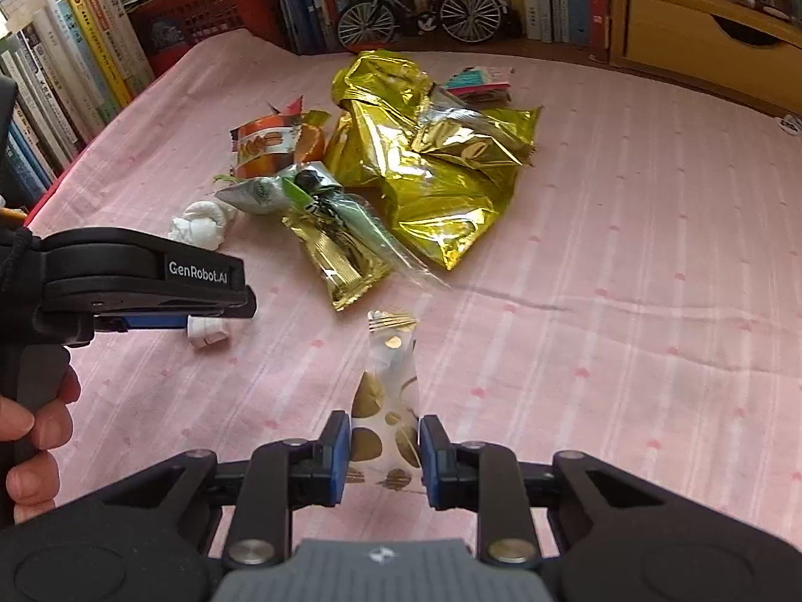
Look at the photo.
If the camera were focused on the gold packet at pixel (386, 397), would switching to the model bicycle at pixel (470, 10) mean focusing farther away?
A: no B: yes
Answer: B
If the picture were flipped upside down, would the gold packet at pixel (386, 397) be above the model bicycle at pixel (470, 10)?
A: no B: yes
Answer: B
Suppose we store range-from-camera for the gold packet at pixel (386, 397) and the gold wrapper at pixel (350, 267). Which gets the minimum of the two ranges, the gold wrapper at pixel (350, 267) or the gold packet at pixel (386, 397)?
A: the gold wrapper B: the gold packet
Answer: B
